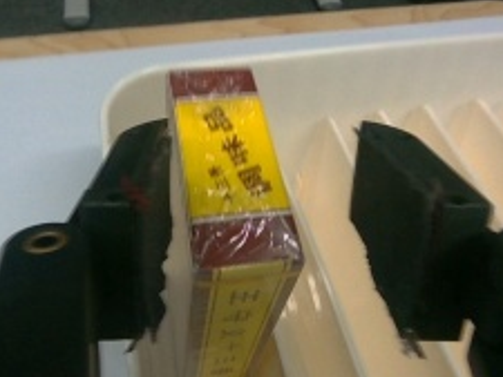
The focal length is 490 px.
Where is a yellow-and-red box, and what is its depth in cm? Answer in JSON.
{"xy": [233, 221], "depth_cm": 10.2}
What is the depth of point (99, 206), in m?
0.072
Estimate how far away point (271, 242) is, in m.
0.100
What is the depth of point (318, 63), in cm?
19.7
